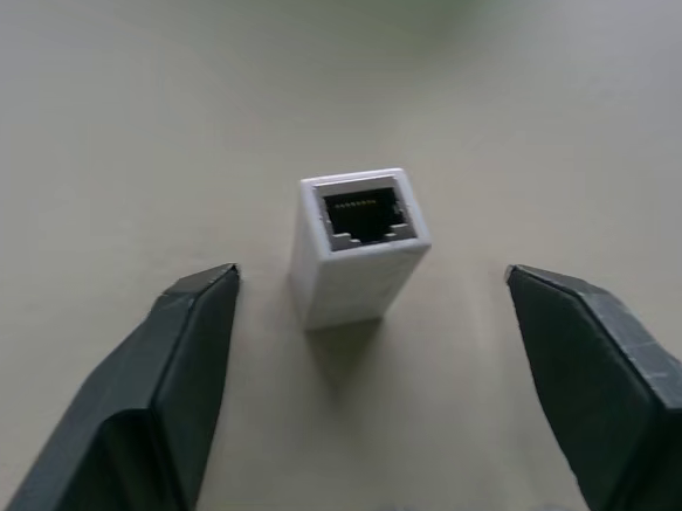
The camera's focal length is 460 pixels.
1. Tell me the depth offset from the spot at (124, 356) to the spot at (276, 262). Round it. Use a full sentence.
The spot at (276, 262) sits deeper in the scene than the spot at (124, 356), by 5 cm.
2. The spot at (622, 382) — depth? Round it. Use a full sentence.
In this image, the depth of the spot at (622, 382) is roughly 7 cm.
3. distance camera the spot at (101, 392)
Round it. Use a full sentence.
The depth of the spot at (101, 392) is 6 cm.
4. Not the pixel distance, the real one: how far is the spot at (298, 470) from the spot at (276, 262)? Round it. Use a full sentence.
A straight line from the spot at (298, 470) to the spot at (276, 262) would be 5 cm long.
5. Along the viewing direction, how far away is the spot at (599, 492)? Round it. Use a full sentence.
The camera is separated from the spot at (599, 492) by 7 cm.
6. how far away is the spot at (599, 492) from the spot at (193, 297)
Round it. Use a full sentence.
Going straight from the spot at (193, 297) to the spot at (599, 492) covers 7 cm.
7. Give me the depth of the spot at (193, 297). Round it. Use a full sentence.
From the look of it, the spot at (193, 297) is 8 cm from the camera.
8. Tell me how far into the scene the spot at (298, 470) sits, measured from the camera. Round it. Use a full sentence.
The camera sees the spot at (298, 470) at a depth of 9 cm.
